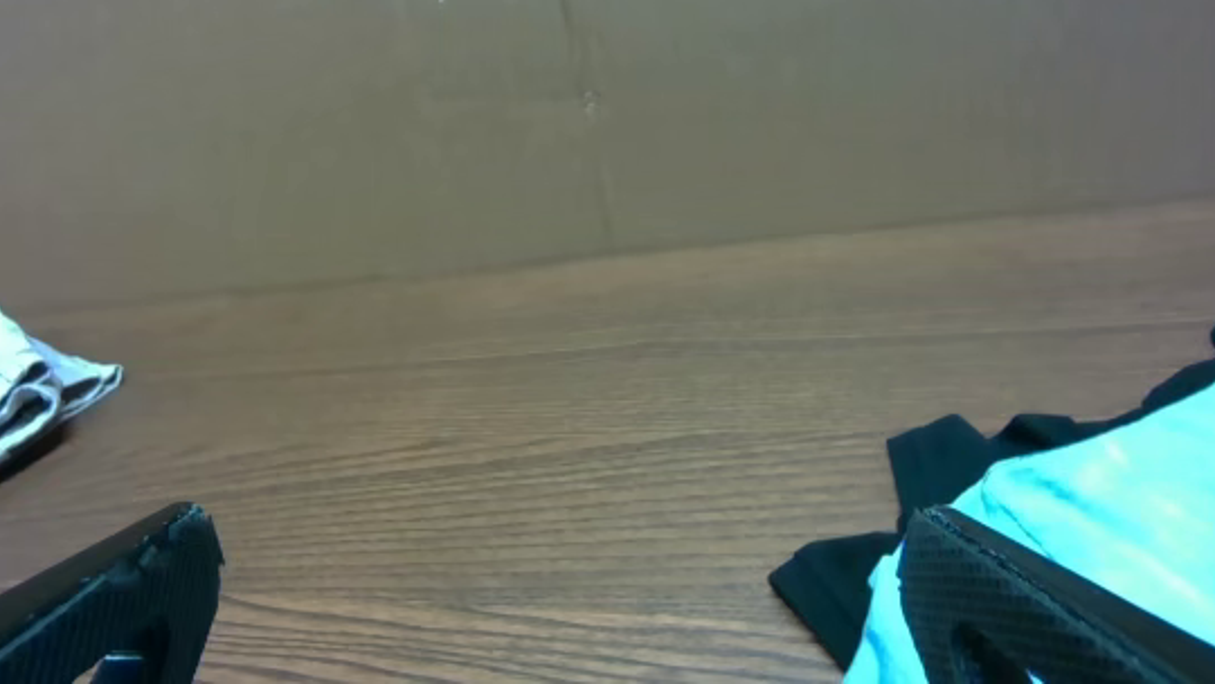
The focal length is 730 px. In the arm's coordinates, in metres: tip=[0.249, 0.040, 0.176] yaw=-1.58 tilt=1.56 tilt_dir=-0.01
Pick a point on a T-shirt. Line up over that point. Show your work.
T-shirt: pixel (1105, 516)
Where the gripper would land: below the picture
Gap right in the picture ≈ 0.178 m
Gap up in the picture ≈ 0.140 m
Picture right, in the arm's axes = (cos(yaw), sin(yaw)) = (cos(-1.58), sin(-1.58)) = (-0.009, -1.000)
Picture up, in the arm's axes = (-sin(yaw), cos(yaw)) = (1.000, -0.009)
Move = gap right * picture right + gap up * picture up = 0.178 * (-0.009, -1.000) + 0.140 * (1.000, -0.009) = (0.138, -0.179) m
Target = tip + move = (0.249, 0.040) + (0.138, -0.179) = (0.387, -0.139) m
Distance to move = sqrt(0.138^2 + (-0.179)^2) = 0.226 m
Lined up to begin with (within 0.02 m)? 0.226 >= 0.02, so no
